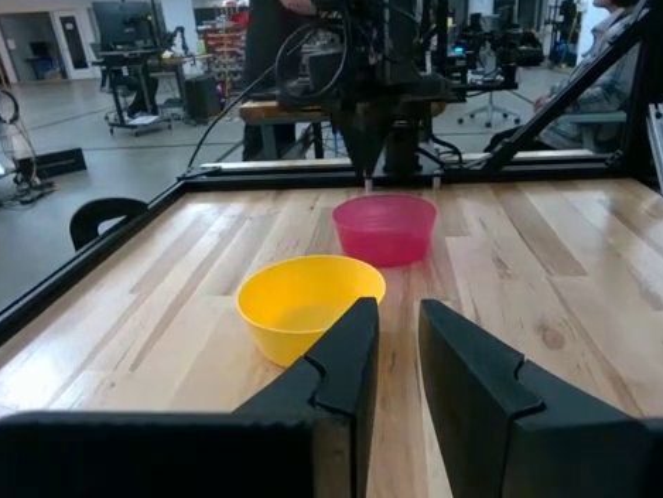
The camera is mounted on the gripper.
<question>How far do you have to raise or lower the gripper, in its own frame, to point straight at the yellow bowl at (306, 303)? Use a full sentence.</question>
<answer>The TCP, moving up or down in the gripper's frame to center on the yellow bowl at (306, 303), needs to go 5.3 in down.</answer>
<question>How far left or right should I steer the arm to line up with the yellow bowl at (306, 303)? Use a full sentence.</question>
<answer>The sideways correction needed to align the end effector with the yellow bowl is 2.3 in left.</answer>
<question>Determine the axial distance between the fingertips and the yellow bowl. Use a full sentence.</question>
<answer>The fingertips would draw level with the yellow bowl after a forward move of 11.1 in.</answer>
